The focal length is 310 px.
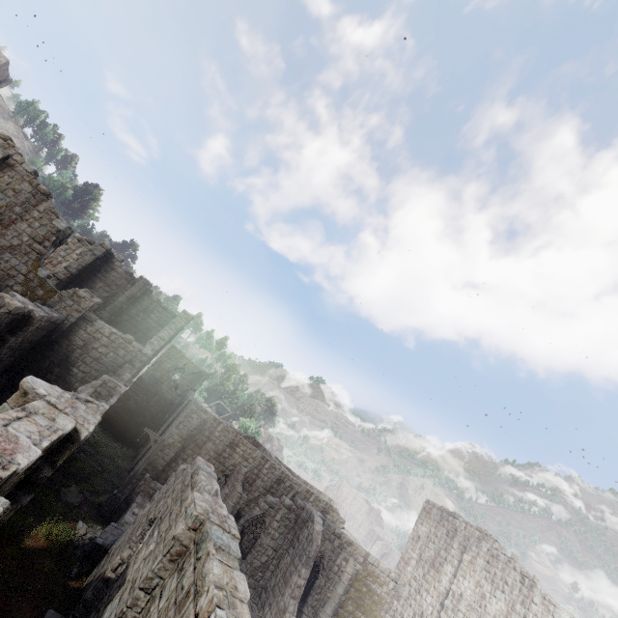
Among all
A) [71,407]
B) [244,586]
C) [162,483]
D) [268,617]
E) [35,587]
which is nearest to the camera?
[244,586]

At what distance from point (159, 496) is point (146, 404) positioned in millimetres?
24921

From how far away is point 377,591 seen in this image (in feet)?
73.9

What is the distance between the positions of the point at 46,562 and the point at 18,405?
11065 mm

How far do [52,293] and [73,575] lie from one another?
14.7 metres

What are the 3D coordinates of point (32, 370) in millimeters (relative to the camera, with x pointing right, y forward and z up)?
(-16102, 17984, -3569)

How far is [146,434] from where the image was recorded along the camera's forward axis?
111 ft

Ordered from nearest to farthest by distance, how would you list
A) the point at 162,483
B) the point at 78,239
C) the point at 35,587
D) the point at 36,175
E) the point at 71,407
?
the point at 71,407
the point at 35,587
the point at 36,175
the point at 162,483
the point at 78,239

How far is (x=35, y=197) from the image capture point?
19016 mm

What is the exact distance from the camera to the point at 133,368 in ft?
65.7

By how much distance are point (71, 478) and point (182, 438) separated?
21.7ft

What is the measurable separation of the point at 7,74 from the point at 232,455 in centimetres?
5646

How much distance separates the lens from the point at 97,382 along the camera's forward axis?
1524 cm

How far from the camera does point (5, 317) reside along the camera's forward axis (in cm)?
1235

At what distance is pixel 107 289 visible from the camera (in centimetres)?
2811

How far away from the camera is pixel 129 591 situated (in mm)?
6617

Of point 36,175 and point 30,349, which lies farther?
point 36,175

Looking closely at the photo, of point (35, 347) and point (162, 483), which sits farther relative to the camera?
point (162, 483)

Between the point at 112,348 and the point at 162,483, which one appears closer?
the point at 112,348

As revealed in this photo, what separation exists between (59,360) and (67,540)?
986 cm

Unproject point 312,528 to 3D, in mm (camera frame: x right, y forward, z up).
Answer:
(218, 19969, -14197)

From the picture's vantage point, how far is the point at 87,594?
35.4ft

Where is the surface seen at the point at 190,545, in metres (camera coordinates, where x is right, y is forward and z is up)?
(-2.58, 6.75, -5.15)
